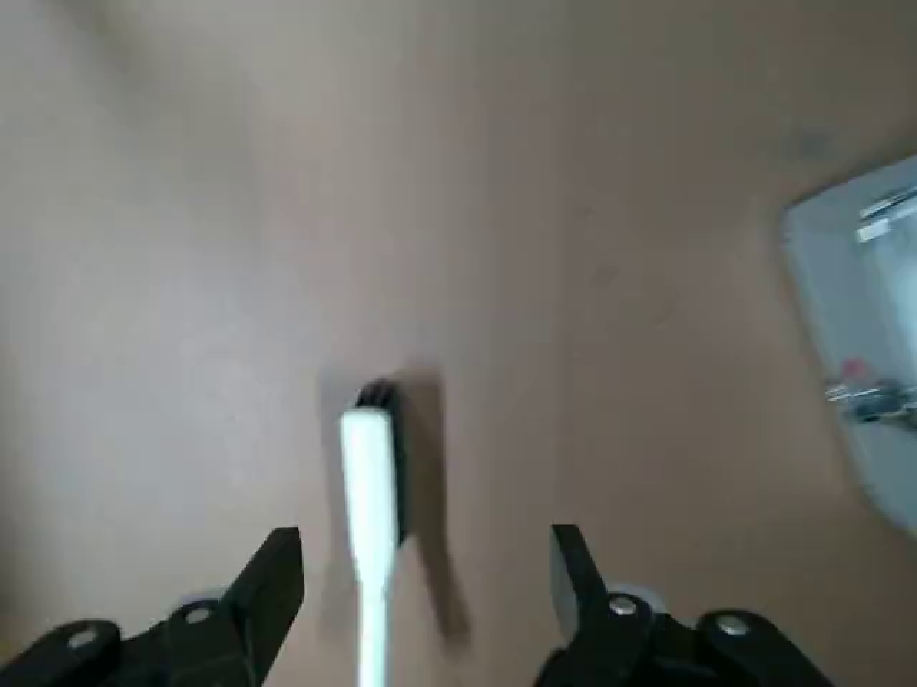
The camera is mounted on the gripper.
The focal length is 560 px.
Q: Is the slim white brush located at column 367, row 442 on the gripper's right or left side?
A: left
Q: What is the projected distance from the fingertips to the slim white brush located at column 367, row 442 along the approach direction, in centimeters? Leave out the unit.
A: 26.2
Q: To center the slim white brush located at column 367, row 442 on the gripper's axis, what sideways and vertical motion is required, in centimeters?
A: 6.3 to the left; 5.0 down
